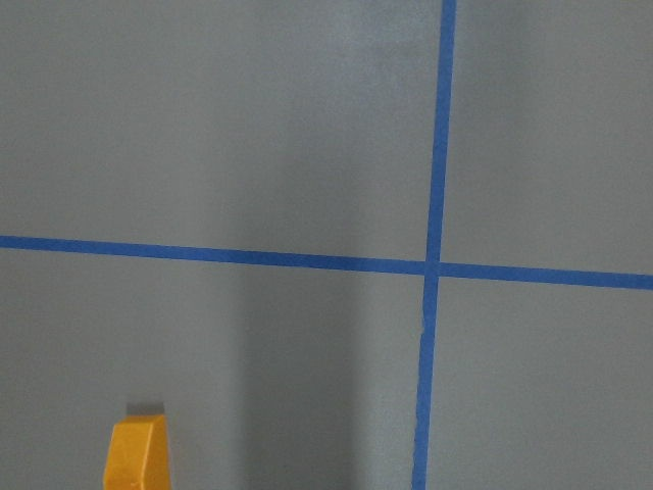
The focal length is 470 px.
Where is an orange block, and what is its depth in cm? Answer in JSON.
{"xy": [137, 459], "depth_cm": 33.2}
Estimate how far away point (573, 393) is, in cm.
32.4
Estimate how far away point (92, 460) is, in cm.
37.1
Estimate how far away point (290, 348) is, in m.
0.350
